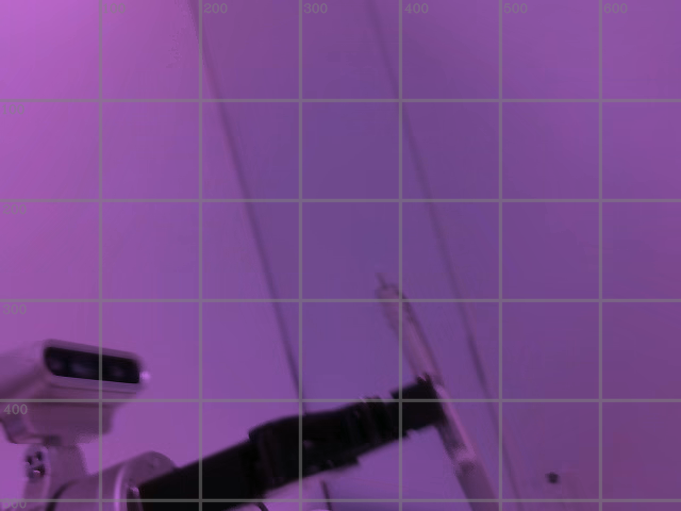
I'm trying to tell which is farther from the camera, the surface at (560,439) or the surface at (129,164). The surface at (129,164) is the farther one.
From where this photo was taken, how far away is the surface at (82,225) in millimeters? Its depth is about 820 mm.
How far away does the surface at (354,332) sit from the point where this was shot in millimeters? Approximately 788 mm.
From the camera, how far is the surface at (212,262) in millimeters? Roughly 909 mm from the viewpoint.
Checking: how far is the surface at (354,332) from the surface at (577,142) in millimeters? They're about 377 mm apart.
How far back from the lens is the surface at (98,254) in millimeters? 825 mm from the camera.
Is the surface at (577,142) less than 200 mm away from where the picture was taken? no
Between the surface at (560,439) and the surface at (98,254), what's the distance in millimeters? I get 588 mm.
